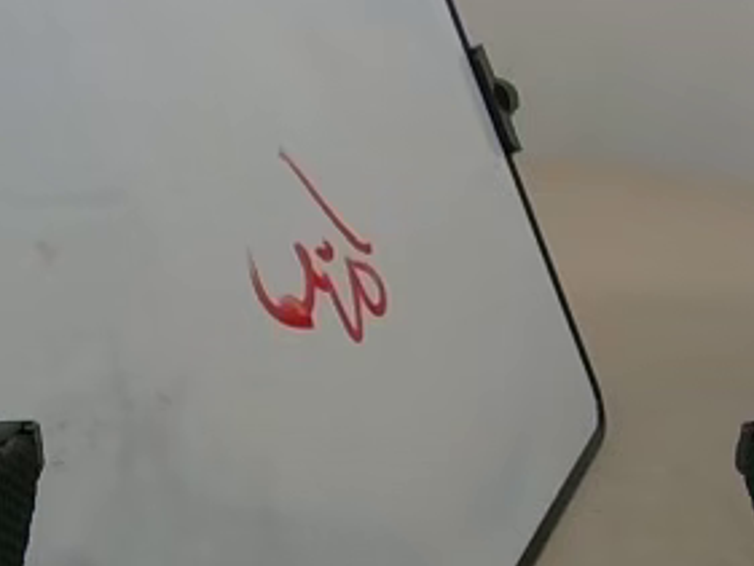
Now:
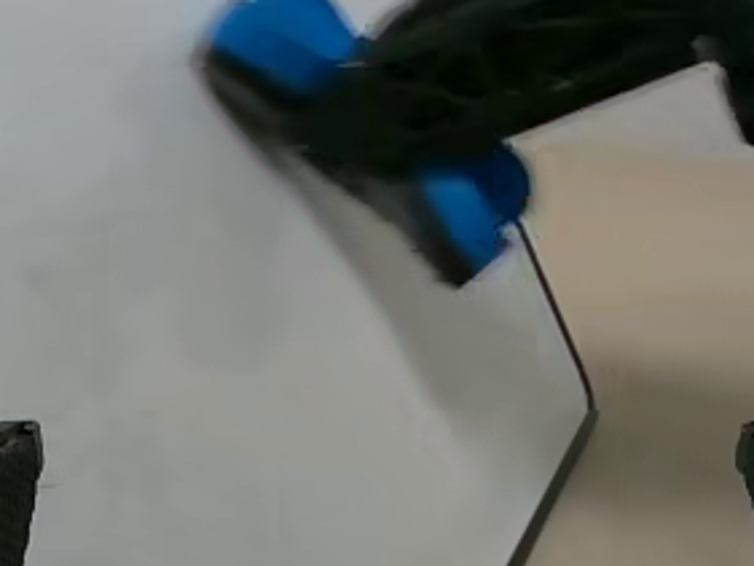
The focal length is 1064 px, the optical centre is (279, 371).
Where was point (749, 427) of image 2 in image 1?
on the gripper
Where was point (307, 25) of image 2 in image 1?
moved
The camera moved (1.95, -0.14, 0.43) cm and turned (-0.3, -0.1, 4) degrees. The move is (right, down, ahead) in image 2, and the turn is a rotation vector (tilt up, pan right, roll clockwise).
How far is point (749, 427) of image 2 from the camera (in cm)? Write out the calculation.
Same point in image 1: it moves with the camera, so can't triangulate
Depth by eye ≈ 10.4 cm
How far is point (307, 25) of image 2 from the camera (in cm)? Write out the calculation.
Same point in image 1: it moved, so can't triangulate
Depth by eye ≈ 19.4 cm
